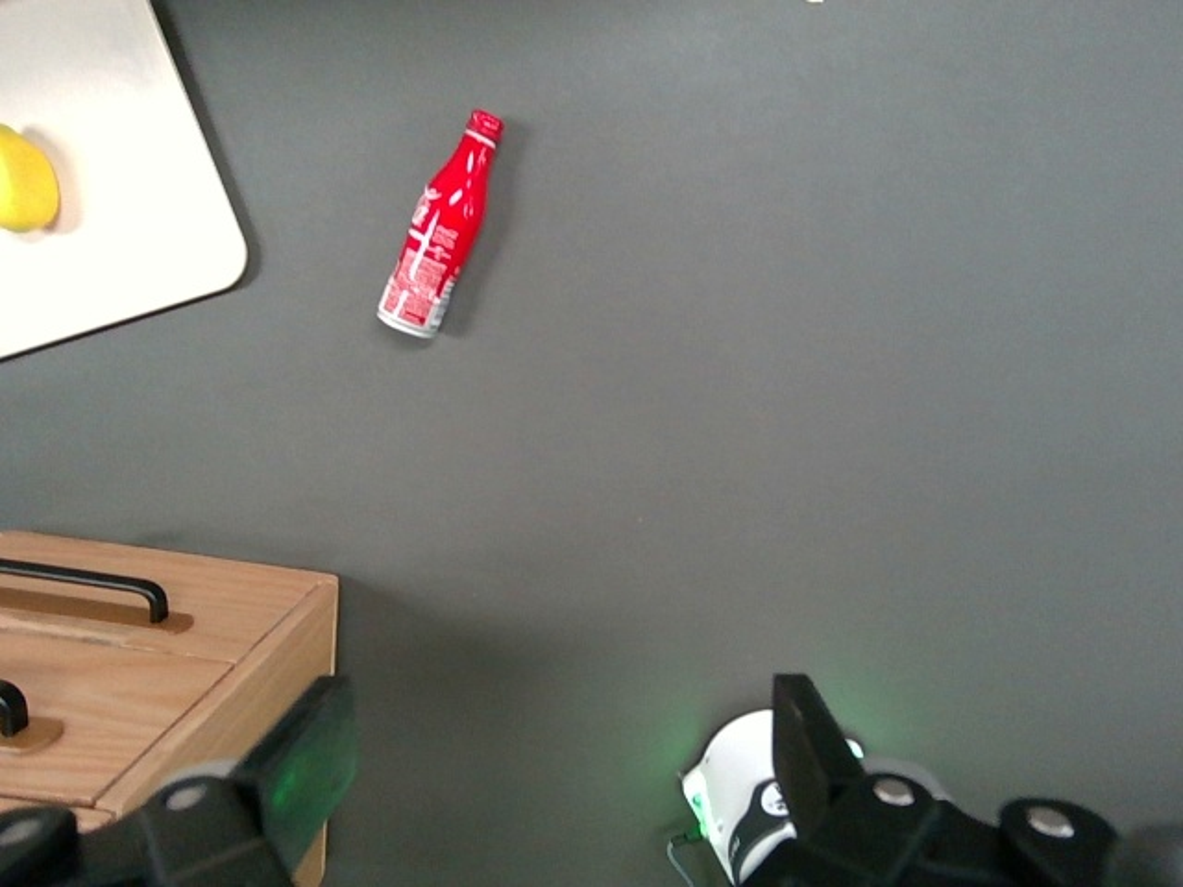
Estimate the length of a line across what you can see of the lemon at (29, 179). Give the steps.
Physical size ≈ 7.1 cm
Edges: (29, 141), (29, 230)
Apparent size = 230 - 141 = 89 px
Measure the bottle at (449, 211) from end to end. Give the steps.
Physical size ≈ 18.6 cm
Edges: (403, 329), (489, 113)
Apparent size = √((489 - 403)² + (329 - 113)²) = 232 px
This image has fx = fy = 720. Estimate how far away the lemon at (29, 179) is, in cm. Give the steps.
Depth = focal length × physical size / apparent size = 720 × 7.1 / 89 = 57.4 cm
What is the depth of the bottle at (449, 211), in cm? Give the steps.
Depth = focal length × physical size / apparent size = 720 × 18.6 / 232 = 57.7 cm
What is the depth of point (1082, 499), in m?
0.671
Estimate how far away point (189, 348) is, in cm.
64.3
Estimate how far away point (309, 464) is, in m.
0.668
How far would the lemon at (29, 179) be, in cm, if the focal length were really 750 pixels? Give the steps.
Depth = focal length × physical size / apparent size = 750 × 7.1 / 89 = 59.8 cm
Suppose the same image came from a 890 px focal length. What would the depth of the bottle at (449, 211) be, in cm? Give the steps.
Depth = focal length × physical size / apparent size = 890 × 18.6 / 232 = 71.4 cm
